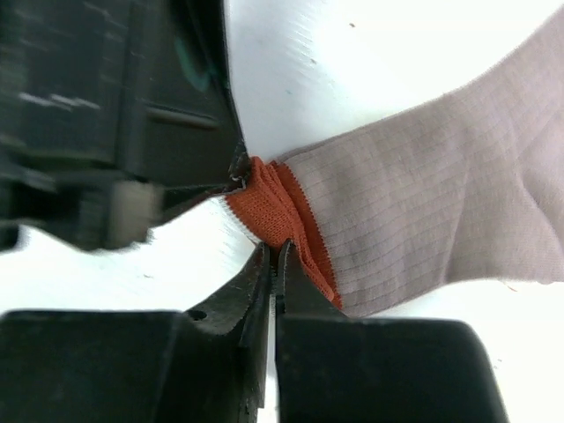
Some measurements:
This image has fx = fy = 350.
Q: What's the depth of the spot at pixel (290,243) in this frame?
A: 14.0 centimeters.
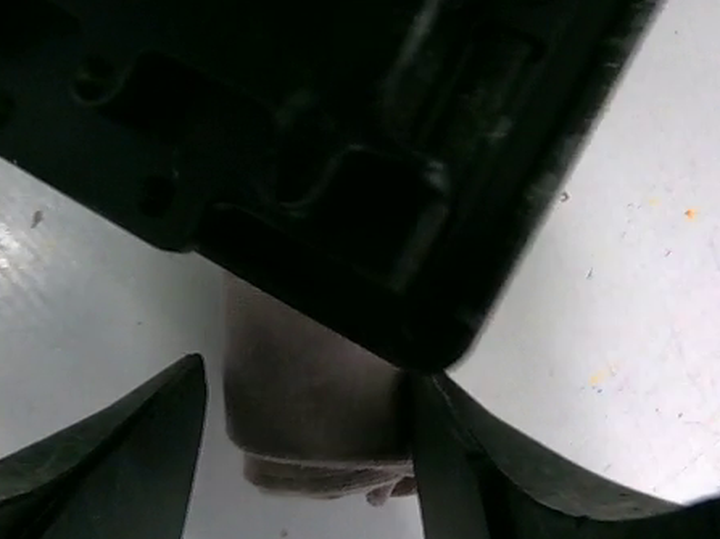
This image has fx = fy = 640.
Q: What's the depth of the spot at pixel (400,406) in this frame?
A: 14.4 centimeters.
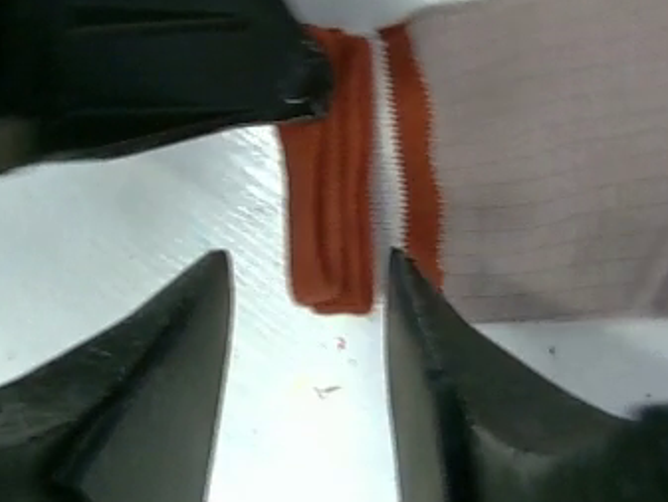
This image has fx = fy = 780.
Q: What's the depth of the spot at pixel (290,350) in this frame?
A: 22.1 centimeters.
